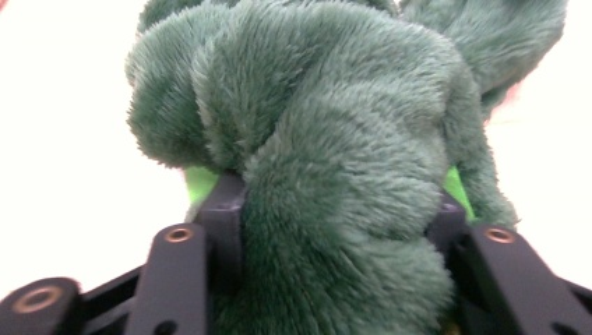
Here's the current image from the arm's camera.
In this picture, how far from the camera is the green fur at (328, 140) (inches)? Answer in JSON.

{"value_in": 2.7}

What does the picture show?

A close-up of a dark green furry plush item between the black jaws of a gripper.

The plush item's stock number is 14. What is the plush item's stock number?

The plush item's stock number is 14.

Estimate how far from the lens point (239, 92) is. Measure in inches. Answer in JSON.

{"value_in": 3.0}

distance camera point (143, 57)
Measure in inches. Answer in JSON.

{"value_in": 3.2}

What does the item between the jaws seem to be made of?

Soft, fluffy plush fabric

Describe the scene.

A dark green, furry plush item fills the middle of the view, between the black jaws of a gripper. Bits of bright green show on either side of it. The background is very bright and almost white.

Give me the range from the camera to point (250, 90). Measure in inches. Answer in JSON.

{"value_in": 2.9}

